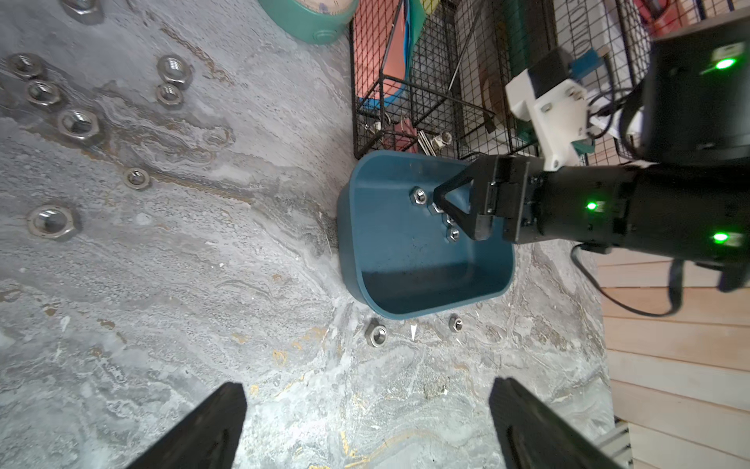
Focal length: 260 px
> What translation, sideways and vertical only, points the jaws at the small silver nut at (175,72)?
Left 0.179 m, up 0.108 m
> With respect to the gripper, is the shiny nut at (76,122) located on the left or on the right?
Left
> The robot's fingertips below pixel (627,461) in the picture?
No
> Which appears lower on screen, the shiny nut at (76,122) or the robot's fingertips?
The robot's fingertips
